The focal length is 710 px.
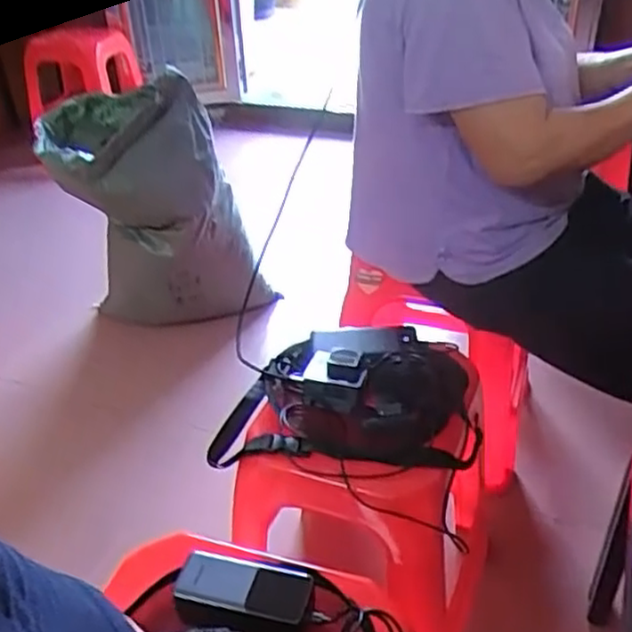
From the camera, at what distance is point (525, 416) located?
1.711 m

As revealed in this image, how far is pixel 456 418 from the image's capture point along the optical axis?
2.979ft

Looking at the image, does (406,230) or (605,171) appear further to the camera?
(605,171)

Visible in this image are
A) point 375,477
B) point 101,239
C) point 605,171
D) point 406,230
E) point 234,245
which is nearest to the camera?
point 375,477

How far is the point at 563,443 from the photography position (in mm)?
1660

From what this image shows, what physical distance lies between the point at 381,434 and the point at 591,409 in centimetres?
87.3

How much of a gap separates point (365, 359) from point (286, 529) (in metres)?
0.507

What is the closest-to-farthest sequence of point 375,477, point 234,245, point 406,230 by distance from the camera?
point 375,477, point 406,230, point 234,245

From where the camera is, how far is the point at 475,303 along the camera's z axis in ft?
3.894

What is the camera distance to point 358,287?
1.352 meters

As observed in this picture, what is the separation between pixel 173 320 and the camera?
210.6cm

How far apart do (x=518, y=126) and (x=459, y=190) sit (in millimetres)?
173

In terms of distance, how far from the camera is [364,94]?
1.221 meters

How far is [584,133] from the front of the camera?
931 millimetres

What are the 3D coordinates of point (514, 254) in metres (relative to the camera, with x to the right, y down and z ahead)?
(0.312, -0.097, 1.121)

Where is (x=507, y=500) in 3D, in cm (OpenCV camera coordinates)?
(38.3, 36.9, 141.9)

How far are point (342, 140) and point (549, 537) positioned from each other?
1.892 m

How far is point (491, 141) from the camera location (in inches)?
38.22

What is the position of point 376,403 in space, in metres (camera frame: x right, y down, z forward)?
(0.077, 0.113, 0.918)

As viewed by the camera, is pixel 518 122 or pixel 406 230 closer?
pixel 518 122

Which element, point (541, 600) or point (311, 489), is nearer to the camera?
point (311, 489)

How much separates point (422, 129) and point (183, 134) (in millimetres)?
857

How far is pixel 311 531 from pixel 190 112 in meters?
1.038
